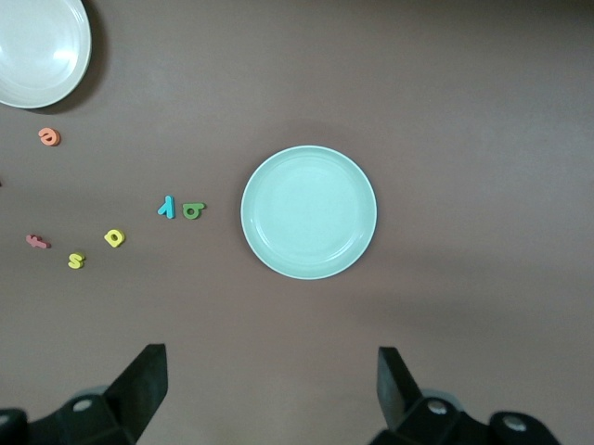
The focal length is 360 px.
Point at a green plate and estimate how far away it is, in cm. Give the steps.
Location: (308, 203)
Edges: (241, 212), (376, 212)
Apparent span = 376 - 241 = 135 px
True span ≈ 19.7 cm
Depth = focal length * true span / apparent span = 360 * 19.7 / 135 = 52.5 cm
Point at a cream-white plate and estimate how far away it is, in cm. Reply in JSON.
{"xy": [44, 32], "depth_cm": 50.4}
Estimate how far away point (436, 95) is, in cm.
51.4
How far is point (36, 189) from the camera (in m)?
0.556
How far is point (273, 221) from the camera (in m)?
0.549
